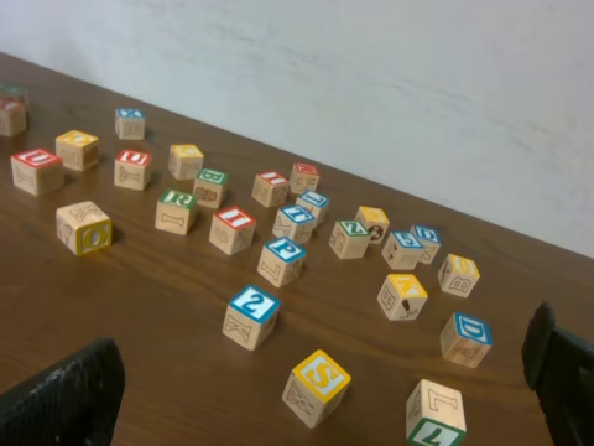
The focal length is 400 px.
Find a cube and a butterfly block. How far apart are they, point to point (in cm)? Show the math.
Cube: at (82, 221), depth ≈ 31.7 cm
Butterfly block: at (280, 264), depth ≈ 35.0 cm
Gap in the image plane ≈ 15.9 cm
Depth gap = 35.0 − 31.7 = 3.3 cm
Total distance = √(gap in the image plane² + depth gap²) = √(15.9² + 3.3²) = 16.2 cm
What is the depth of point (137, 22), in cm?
57.7
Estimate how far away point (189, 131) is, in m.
0.586
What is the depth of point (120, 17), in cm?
57.8
